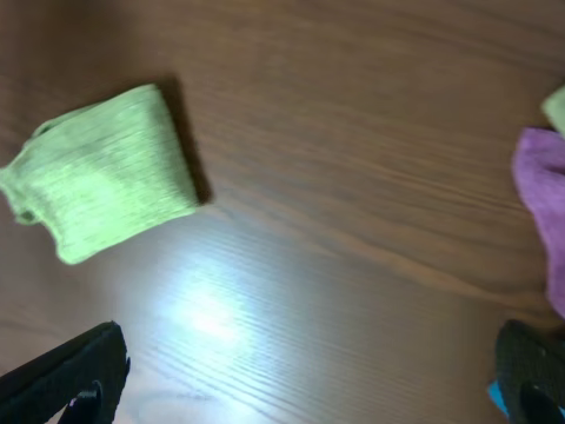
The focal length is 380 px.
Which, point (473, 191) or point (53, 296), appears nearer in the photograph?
point (473, 191)

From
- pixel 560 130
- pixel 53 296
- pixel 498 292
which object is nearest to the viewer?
pixel 560 130

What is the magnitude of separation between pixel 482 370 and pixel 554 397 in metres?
0.293

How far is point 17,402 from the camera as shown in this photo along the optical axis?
2.51 inches

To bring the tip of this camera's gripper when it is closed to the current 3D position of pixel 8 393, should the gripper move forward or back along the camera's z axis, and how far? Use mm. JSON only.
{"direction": "back", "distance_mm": 31}

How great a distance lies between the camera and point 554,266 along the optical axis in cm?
28.6

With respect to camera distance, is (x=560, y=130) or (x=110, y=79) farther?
(x=110, y=79)

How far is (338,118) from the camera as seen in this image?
0.324 m

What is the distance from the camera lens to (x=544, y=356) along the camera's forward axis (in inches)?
2.88

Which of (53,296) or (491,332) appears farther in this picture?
(53,296)

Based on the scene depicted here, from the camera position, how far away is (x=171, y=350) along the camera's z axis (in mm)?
390

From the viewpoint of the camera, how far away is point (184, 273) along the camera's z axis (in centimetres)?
37.6

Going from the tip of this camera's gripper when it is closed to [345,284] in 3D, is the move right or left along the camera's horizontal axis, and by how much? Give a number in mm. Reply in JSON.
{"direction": "right", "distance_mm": 51}

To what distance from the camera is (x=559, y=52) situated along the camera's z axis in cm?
27.8

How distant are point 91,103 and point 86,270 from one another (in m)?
0.168

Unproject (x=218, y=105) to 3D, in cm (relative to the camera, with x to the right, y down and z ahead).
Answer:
(-5.7, -9.6, 34.9)

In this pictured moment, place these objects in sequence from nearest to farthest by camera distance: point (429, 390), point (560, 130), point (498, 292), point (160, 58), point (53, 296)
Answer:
point (560, 130), point (498, 292), point (429, 390), point (160, 58), point (53, 296)

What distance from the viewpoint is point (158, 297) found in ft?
1.268

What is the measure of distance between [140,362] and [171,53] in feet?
1.005

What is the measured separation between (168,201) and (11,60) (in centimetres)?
23.3

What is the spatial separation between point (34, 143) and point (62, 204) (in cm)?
5.7

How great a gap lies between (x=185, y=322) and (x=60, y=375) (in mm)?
322

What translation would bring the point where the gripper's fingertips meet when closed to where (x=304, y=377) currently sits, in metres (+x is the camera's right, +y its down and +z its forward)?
(0.016, 0.122, 0.265)

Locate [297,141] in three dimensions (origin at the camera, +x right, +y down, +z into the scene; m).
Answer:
(0.013, -0.062, 0.335)

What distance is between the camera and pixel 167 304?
38.5 cm

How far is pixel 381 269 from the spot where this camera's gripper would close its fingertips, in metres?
0.250

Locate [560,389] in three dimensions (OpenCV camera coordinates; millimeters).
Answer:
(53, 33, 69)
